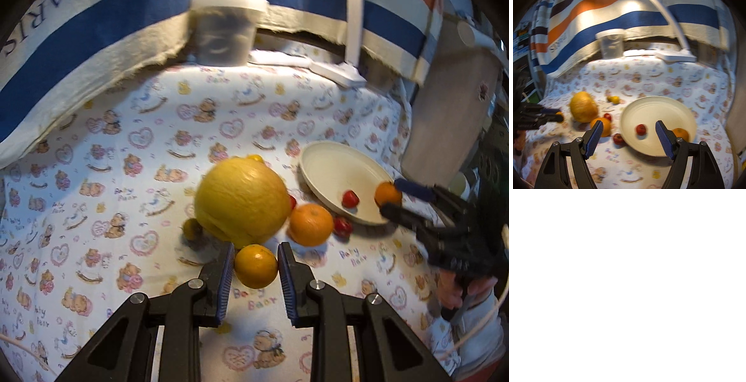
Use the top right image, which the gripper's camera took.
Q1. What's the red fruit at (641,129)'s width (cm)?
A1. 2.2 centimeters.

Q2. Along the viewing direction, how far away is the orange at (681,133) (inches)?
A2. 5.4 inches.

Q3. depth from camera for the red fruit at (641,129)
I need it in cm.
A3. 18.2 centimeters.

